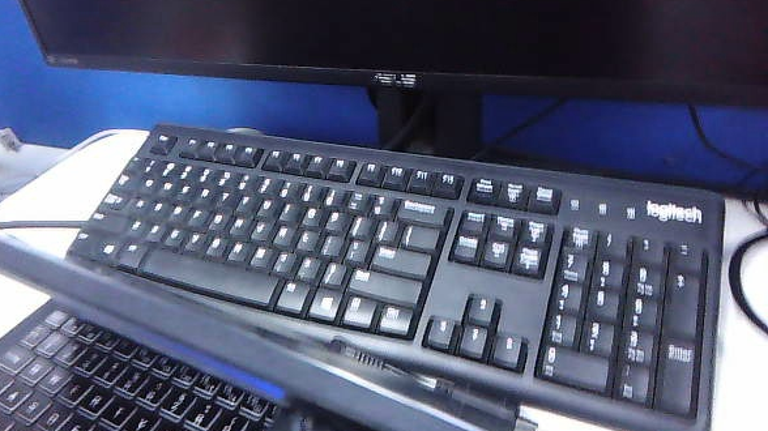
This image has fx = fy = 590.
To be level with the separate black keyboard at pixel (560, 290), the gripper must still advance 19.6 centimeters.
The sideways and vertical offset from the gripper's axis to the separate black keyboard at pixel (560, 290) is 12.1 centimeters right and 15.1 centimeters down.
